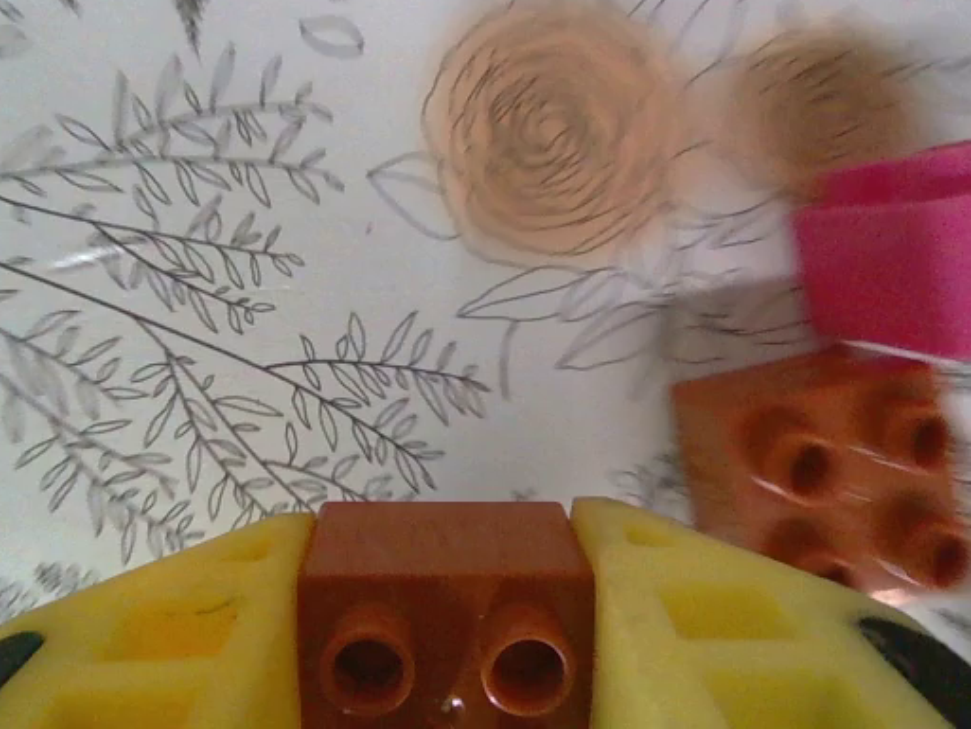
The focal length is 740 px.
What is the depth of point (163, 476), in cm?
11.0
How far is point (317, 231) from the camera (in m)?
0.110
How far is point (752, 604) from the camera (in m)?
0.069
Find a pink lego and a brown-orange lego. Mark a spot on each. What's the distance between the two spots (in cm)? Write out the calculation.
Pink lego: at (918, 248), depth ≈ 8.8 cm
Brown-orange lego: at (449, 599), depth ≈ 7.4 cm
Gap across the image ≈ 6.7 cm
Depth gap = 8.8 - 7.4 = 1.4 cm
Distance = √(gap across the image² + depth gap²) = √(6.7² + 1.4²) = 6.8 cm
